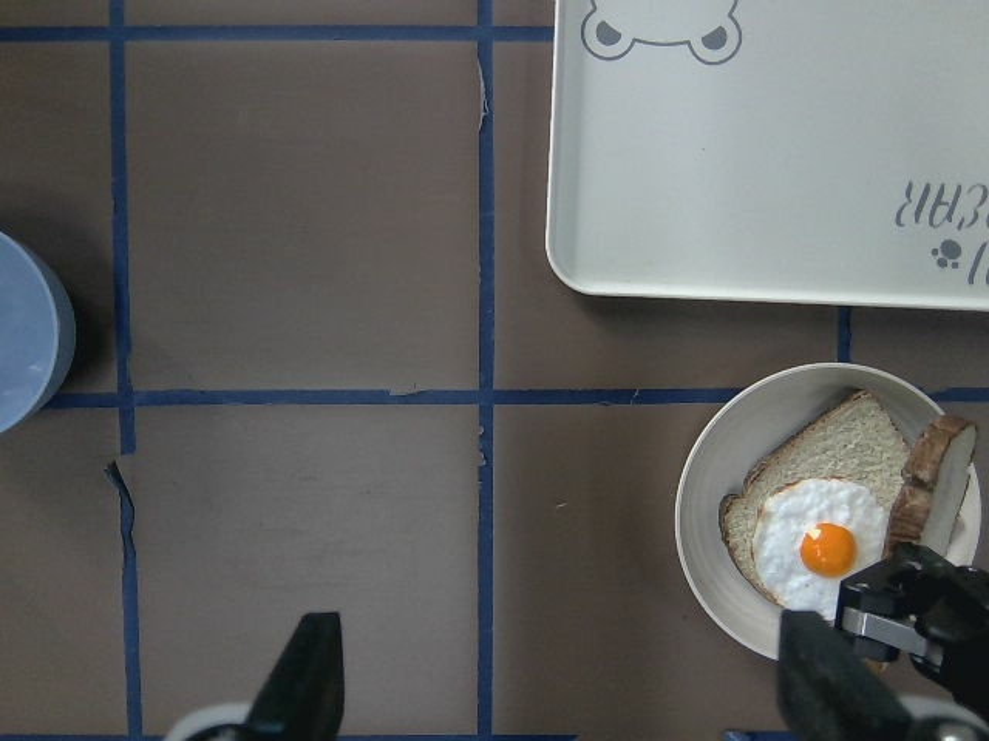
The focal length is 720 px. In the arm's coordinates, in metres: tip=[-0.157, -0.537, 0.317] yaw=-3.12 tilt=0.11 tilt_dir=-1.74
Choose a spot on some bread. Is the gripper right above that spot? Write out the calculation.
Bread: at (935, 470)
Where the gripper would land: (512, 454)
Offset right in the picture ≈ 0.210 m
Offset up in the picture ≈ 0.003 m
Picture right, in the arm's axes = (cos(yaw), sin(yaw)) = (cos(-3.12), sin(-3.12)) = (-1.000, -0.022)
Picture up, in the arm's axes = (-sin(yaw), cos(yaw)) = (0.022, -1.000)
Move = offset right × picture right + offset up × picture up = 0.210 × (-1.000, -0.022) + 0.003 × (0.022, -1.000) = (-0.210, -0.008) m
Target = tip + move = (-0.157, -0.537) + (-0.210, -0.008) = (-0.367, -0.545) m
Distance to move = √((-0.210)² + (-0.008)²) = 0.210 m
Lined up (within 0.02 m)? 0.210 ≥ 0.02, so no
